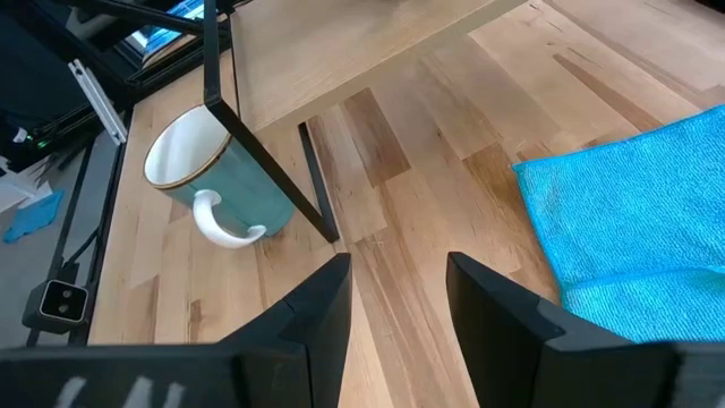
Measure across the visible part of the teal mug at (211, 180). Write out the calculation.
True size ~ 13.4 cm
Edge pixels: (164, 130), (263, 236)
Size in the image = sqrt((263 - 164)**2 + (236 - 130)**2) = 145 px
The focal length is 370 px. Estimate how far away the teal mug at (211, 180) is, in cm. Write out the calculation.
Distance = focal length * true size / size in the image = 370 * 13.4 / 145 = 34.2 cm
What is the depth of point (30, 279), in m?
2.02
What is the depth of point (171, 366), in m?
0.03
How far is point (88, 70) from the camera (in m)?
0.62
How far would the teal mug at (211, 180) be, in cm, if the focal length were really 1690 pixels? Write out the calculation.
Distance = focal length * true size / size in the image = 1690 * 13.4 / 145 = 156.2 cm
